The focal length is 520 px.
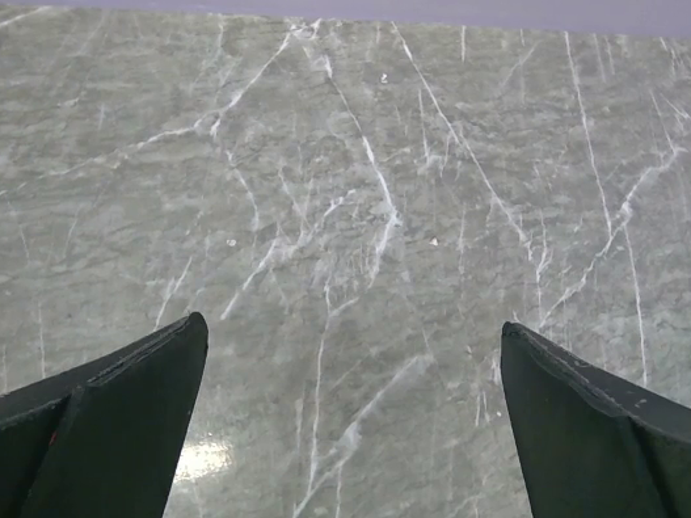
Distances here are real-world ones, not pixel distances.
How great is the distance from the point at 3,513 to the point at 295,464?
12.04 inches

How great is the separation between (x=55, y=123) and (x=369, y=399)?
0.348m

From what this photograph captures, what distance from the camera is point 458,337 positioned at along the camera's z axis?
0.425 meters

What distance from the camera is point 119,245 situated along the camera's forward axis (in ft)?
1.334

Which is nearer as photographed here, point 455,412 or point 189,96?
point 455,412

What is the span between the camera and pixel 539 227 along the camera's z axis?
1.629 ft

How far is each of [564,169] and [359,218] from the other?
24.2cm

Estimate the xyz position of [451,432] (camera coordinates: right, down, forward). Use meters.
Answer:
(0.082, 0.133, 0.387)

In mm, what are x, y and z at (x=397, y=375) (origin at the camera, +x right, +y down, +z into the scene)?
(41, 92, 400)

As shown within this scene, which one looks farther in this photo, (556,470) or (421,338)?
(421,338)

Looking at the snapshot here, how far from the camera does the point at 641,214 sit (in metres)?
0.533

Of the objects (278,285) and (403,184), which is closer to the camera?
(278,285)

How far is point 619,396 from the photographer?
8.7 centimetres

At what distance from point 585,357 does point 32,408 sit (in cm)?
44.6

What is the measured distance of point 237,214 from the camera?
439 mm

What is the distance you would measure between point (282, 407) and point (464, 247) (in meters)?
0.217

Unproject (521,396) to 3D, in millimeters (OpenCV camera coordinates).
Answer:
(44, 35, 126)

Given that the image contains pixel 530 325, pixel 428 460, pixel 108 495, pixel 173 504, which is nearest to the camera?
pixel 108 495

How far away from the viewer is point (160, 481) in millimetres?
120

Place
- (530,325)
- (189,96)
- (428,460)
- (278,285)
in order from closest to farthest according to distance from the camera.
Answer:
(428,460)
(278,285)
(530,325)
(189,96)

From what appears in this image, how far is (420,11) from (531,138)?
0.651 feet

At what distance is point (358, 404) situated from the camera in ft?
1.260

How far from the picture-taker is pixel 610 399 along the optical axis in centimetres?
8.6
